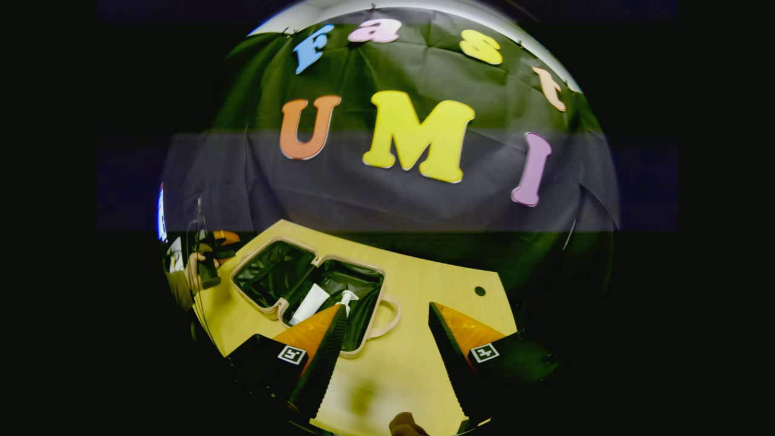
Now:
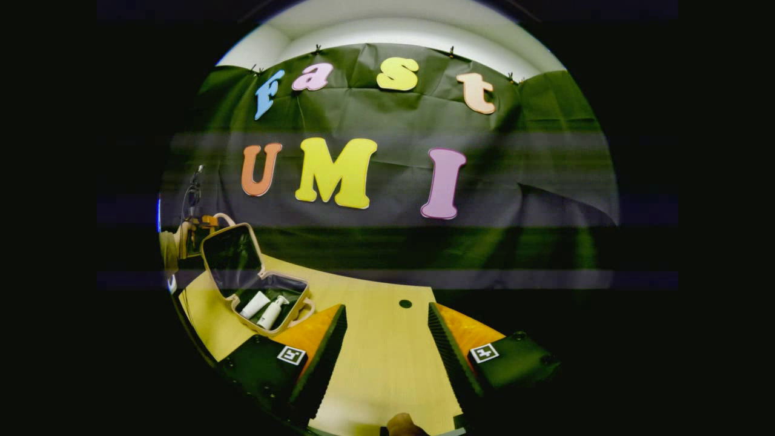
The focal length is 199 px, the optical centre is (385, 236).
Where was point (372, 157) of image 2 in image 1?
[469, 125]
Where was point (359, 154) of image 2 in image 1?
[454, 118]
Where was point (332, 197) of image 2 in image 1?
[416, 164]
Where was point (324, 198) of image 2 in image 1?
[405, 166]
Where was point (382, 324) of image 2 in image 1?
hidden
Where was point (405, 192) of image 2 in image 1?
[501, 171]
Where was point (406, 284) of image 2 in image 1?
[481, 269]
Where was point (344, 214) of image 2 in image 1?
[428, 187]
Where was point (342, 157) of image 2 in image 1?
[433, 118]
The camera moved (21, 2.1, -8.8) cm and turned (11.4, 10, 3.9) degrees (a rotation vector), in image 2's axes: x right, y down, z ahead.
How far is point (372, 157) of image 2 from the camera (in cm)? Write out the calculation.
Same point in image 1: (469, 125)
Lens distortion: too large to triangulate
Depth ≈ 75.6 cm
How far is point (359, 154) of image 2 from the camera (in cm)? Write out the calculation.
Same point in image 1: (454, 118)
Lens distortion: too large to triangulate
Depth ≈ 75.1 cm
